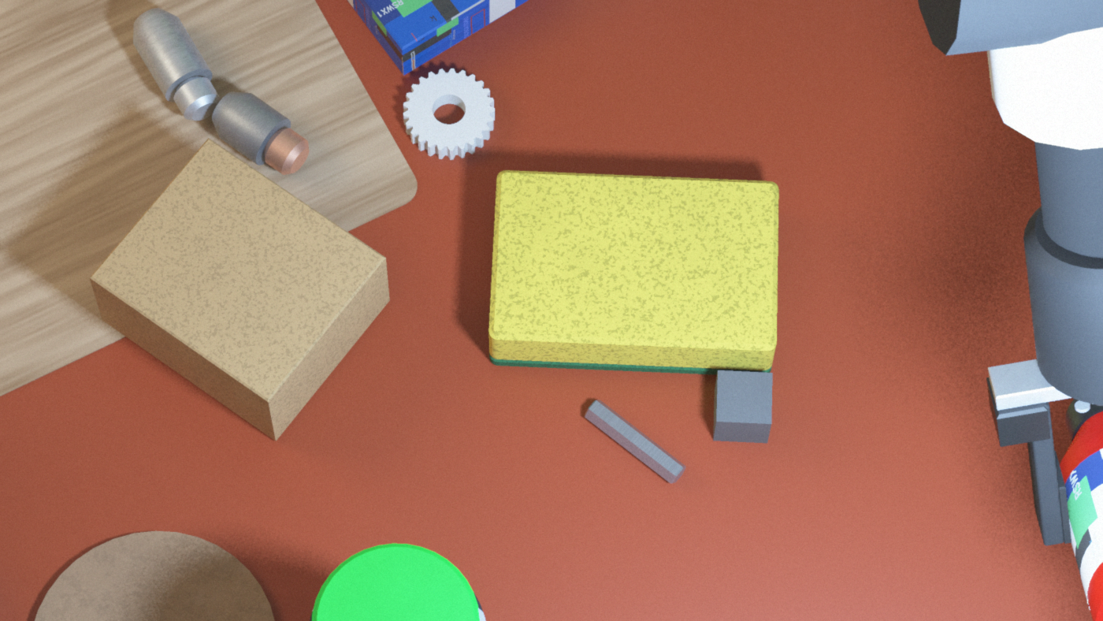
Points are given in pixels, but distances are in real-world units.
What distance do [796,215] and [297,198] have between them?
0.21 metres

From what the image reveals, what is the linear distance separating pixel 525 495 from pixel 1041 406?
0.28m

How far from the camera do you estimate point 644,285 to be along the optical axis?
127.4 centimetres

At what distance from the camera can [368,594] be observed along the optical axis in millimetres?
1154

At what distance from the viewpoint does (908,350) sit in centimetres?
129.8

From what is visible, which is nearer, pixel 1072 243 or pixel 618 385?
pixel 1072 243

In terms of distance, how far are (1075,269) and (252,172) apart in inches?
15.31

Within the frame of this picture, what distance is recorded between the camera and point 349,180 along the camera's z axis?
4.342 feet

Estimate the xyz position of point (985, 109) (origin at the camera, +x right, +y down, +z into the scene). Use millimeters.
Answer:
(182, -85, 1341)

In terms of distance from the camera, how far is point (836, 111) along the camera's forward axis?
133.9cm

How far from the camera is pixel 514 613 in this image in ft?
4.11

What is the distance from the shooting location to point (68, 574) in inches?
49.31

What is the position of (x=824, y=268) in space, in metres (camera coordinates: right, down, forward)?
(0.112, -0.017, 1.311)

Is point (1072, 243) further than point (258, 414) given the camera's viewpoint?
No

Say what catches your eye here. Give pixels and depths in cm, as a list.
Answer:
- cube (742, 407): 126.4 cm

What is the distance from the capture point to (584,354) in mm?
1277

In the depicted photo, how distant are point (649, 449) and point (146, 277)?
0.21 meters
